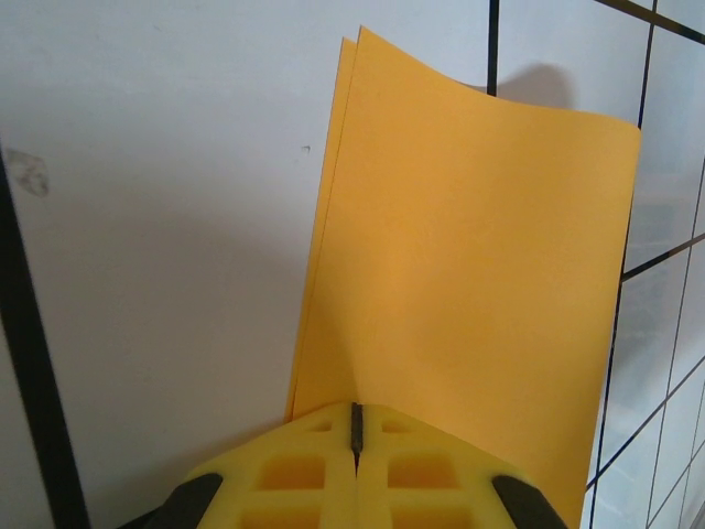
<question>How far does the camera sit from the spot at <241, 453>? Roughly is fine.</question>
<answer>About 71 millimeters from the camera.</answer>
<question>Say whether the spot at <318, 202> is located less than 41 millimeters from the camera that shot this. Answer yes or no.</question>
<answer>no</answer>
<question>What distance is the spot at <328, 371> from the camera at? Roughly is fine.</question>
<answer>Approximately 89 millimeters.</answer>
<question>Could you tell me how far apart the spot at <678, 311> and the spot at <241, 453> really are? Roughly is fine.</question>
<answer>277 millimeters</answer>
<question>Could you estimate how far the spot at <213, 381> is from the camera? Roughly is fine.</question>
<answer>The depth is 73 millimeters.</answer>
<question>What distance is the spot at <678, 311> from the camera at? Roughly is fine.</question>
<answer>That's 252 millimeters.</answer>
